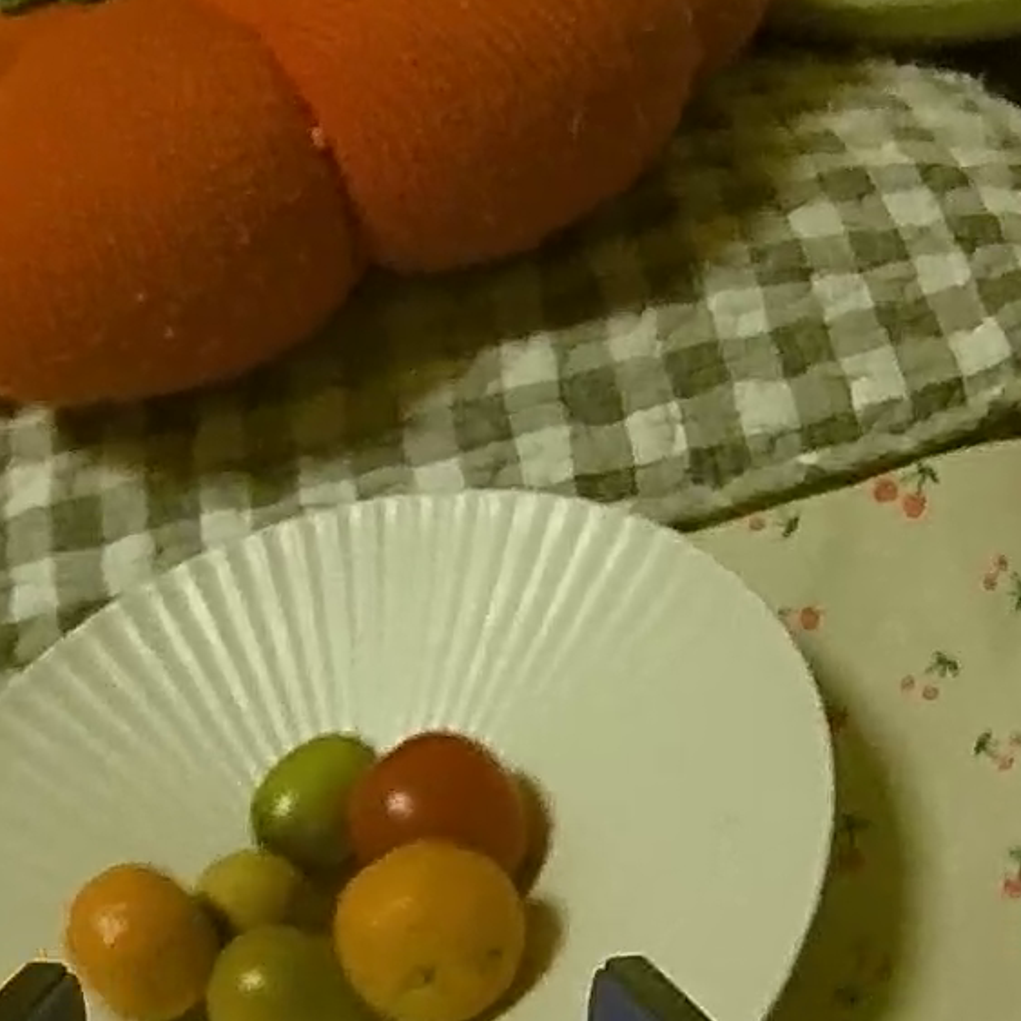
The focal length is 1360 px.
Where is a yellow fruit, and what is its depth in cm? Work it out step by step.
Position in the image: (432, 929)
Endpoints: (335, 909), (521, 958)
Size in pixels = sqrt((521 - 335)**2 + (958 - 909)**2) = 192 px
Real size ~ 3.6 cm
Depth = focal length * real size / size in pixels = 1360 * 3.6 / 192 = 25.5 cm
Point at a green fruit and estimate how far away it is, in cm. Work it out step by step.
Position in the image: (301, 798)
Endpoints: (293, 859), (325, 735)
Size in pixels = sqrt((325 - 293)**2 + (859 - 735)**2) = 128 px
Real size ~ 2.9 cm
Depth = focal length * real size / size in pixels = 1360 * 2.9 / 128 = 30.8 cm
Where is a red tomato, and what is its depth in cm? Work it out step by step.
Position in the image: (443, 789)
Endpoints: (351, 792), (526, 809)
Size in pixels = sqrt((526 - 351)**2 + (809 - 792)**2) = 176 px
Real size ~ 3.6 cm
Depth = focal length * real size / size in pixels = 1360 * 3.6 / 176 = 27.8 cm
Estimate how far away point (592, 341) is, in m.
0.361
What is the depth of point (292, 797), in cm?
29.6
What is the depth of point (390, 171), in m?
0.334
